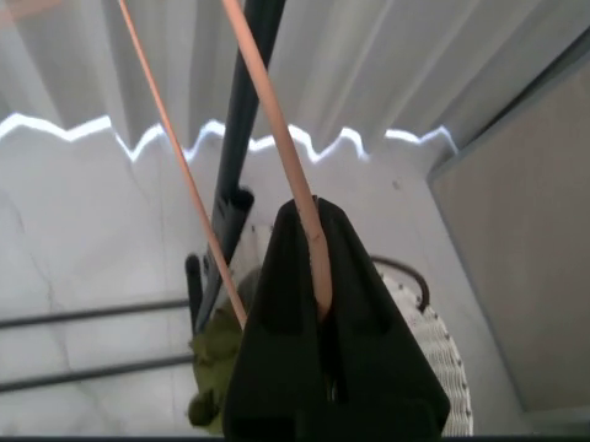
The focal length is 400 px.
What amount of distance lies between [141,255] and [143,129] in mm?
368

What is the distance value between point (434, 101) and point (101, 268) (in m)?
1.112

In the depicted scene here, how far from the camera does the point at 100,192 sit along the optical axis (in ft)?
3.618

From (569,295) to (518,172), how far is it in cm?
35.3

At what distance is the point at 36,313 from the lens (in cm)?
93.7

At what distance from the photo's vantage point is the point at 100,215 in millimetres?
1077

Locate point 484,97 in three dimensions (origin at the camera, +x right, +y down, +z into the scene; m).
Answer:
(0.610, -0.399, 1.302)

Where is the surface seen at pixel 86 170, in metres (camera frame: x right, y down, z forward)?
(-0.605, -0.149, 1.118)

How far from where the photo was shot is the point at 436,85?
1196 millimetres

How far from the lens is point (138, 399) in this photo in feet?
3.040

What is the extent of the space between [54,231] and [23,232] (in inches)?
2.93

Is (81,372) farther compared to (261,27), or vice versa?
(81,372)

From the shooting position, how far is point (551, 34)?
1.088 metres

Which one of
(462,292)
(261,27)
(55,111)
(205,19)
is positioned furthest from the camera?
(462,292)

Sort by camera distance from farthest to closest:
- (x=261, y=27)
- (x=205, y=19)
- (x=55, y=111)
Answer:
(x=55, y=111)
(x=205, y=19)
(x=261, y=27)

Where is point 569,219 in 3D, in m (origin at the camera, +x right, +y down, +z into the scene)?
(0.696, -0.005, 1.032)

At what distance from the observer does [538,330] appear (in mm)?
1125

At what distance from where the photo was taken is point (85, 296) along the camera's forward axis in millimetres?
984

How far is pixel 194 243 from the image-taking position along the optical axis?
3.669ft

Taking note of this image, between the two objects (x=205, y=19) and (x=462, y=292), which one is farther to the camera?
(x=462, y=292)

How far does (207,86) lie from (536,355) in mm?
1172

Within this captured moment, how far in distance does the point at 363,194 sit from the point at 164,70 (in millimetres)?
728

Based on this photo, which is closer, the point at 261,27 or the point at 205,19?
the point at 261,27
